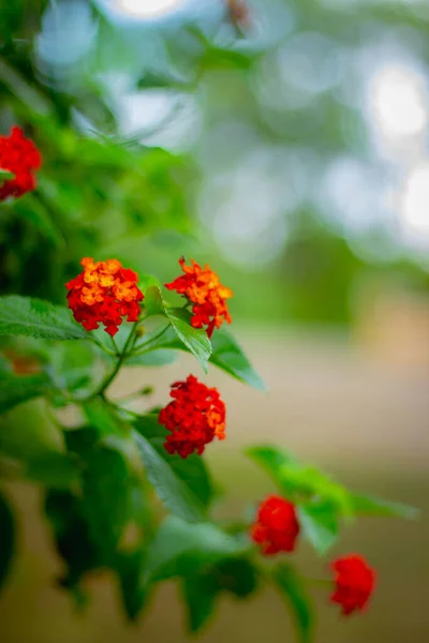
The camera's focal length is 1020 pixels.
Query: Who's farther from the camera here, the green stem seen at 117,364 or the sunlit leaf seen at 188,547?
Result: sunlit leaf
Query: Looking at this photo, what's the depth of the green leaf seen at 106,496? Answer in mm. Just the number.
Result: 434
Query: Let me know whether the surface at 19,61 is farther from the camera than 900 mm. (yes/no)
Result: no
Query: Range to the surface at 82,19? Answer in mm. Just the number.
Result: 496
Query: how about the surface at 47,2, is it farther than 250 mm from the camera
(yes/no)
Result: yes
